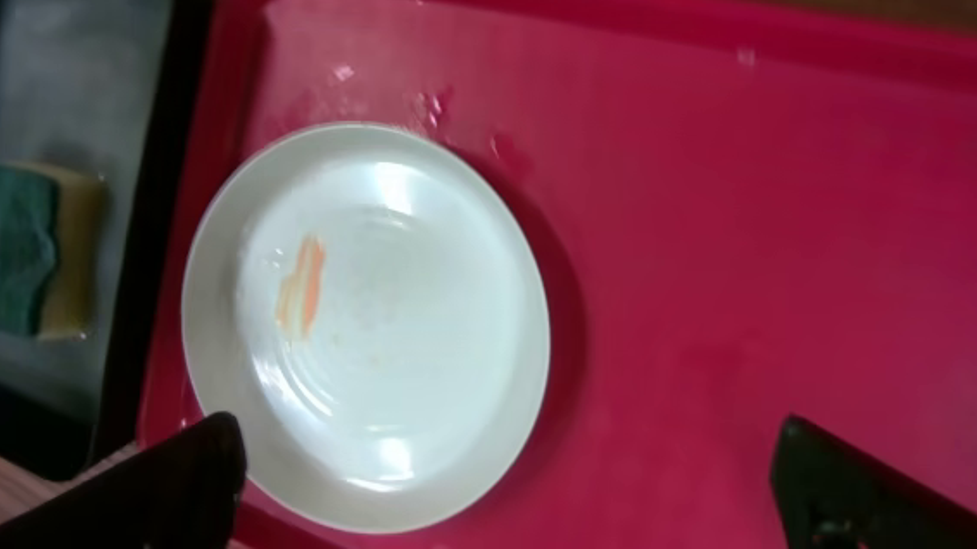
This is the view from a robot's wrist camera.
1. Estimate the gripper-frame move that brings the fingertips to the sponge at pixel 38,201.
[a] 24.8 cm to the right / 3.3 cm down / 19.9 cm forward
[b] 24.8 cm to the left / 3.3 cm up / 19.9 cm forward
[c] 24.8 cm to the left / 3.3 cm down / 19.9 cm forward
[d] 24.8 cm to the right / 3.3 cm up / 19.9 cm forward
c
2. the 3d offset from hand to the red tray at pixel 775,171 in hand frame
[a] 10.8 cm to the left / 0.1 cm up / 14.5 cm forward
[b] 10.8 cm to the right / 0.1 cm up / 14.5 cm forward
b
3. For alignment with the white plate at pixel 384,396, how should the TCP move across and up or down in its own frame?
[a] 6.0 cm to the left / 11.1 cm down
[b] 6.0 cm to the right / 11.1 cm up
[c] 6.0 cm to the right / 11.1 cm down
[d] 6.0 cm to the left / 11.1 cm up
a
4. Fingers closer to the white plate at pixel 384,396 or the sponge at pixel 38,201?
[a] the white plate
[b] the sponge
a
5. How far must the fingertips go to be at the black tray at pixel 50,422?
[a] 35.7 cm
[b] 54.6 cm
a
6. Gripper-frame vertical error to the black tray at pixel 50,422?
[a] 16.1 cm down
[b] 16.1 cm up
a
